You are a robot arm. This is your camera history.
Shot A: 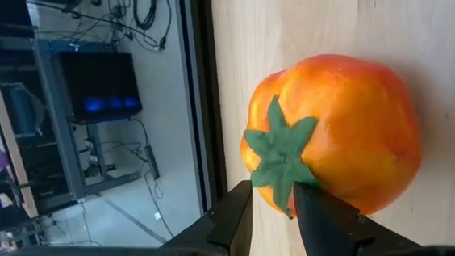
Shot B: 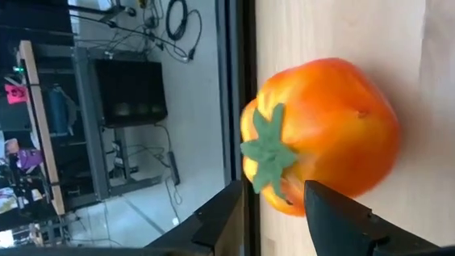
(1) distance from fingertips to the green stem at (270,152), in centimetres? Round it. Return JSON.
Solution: {"estimate_cm": 2}
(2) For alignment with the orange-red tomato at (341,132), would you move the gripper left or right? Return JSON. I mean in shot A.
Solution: {"estimate": "right"}
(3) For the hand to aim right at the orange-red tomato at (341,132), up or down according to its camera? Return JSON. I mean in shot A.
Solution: {"estimate": "up"}
